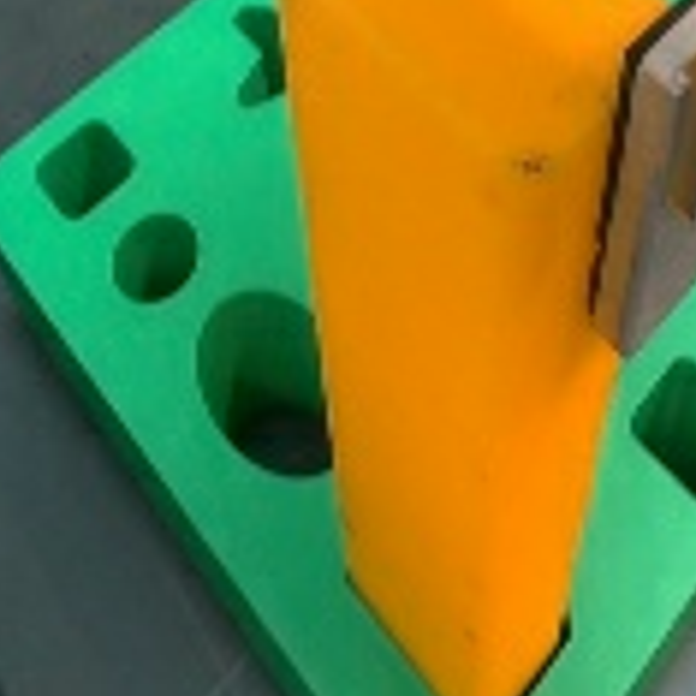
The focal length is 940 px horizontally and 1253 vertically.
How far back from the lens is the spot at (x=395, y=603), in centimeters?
I'd estimate 21.7 cm.
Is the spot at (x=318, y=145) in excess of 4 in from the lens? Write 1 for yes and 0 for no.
1
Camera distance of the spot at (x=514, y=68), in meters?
About 0.114 m from the camera.
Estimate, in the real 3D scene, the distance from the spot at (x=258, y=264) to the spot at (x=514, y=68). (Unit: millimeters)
182 mm or so.
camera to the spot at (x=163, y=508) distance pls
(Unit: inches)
About 11.4 in from the camera.
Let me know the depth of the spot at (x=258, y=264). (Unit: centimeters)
Somewhere near 28.9 cm.
